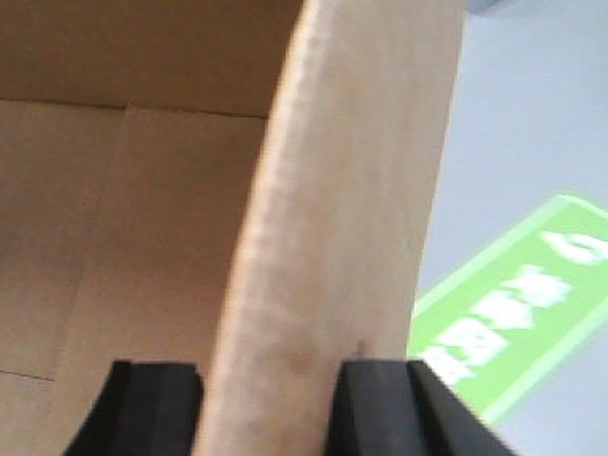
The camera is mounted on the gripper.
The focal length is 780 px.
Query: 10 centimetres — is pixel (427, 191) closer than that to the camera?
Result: nope
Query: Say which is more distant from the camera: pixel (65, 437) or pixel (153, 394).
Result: pixel (65, 437)
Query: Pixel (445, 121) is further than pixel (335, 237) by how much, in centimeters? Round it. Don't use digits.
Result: seventeen centimetres
